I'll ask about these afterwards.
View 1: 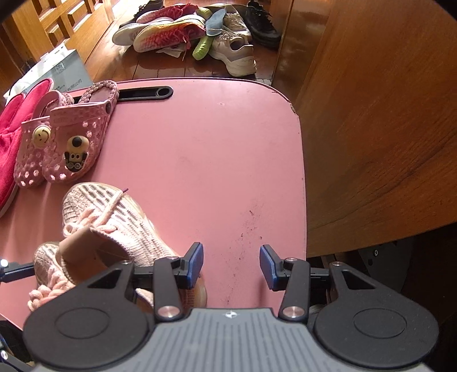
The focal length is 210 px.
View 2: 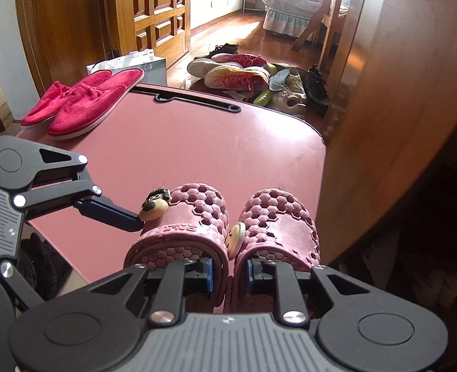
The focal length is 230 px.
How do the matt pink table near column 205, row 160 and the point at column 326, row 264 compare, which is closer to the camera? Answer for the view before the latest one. matt pink table near column 205, row 160
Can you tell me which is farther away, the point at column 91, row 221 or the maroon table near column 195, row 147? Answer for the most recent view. maroon table near column 195, row 147
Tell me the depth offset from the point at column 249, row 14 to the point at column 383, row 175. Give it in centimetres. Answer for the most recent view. -252.9
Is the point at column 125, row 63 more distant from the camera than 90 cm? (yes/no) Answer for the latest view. no
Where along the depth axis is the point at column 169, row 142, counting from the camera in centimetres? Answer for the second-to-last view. 20.5
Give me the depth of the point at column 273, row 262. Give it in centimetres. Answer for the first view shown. 10.7
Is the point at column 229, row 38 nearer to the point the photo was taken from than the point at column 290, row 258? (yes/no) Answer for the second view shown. no
